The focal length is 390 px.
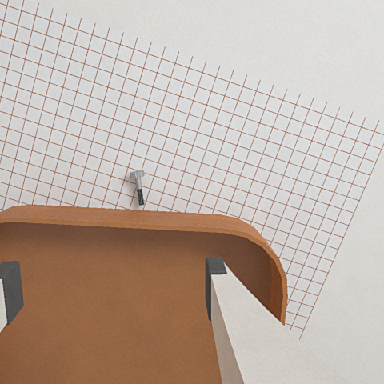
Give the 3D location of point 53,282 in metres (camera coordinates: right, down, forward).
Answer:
(-0.125, 0.081, 0.347)

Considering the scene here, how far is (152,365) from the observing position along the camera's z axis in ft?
1.201

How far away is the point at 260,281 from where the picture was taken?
1.159 feet

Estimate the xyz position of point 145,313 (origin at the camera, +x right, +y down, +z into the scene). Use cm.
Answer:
(-4.2, 11.1, 35.6)

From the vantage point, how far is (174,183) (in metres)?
0.336

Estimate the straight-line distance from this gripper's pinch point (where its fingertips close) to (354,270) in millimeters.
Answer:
271

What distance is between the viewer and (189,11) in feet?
1.024

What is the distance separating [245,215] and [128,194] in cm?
10.3

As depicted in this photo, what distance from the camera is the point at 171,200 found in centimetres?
33.9

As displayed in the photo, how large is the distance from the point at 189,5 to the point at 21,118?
0.166m

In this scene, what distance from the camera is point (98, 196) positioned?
336 millimetres

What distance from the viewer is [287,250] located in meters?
0.352

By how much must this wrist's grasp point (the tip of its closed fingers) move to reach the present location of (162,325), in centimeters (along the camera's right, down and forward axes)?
(0.5, 8.6, 19.9)

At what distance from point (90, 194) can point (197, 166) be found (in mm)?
95

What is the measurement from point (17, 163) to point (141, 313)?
17.2 cm

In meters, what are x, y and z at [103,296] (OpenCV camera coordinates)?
(-0.080, 0.095, 0.351)

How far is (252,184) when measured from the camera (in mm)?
339

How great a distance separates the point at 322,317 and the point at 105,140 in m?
0.254

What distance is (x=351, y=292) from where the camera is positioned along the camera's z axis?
36.4cm

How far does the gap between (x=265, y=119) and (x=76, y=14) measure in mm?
176
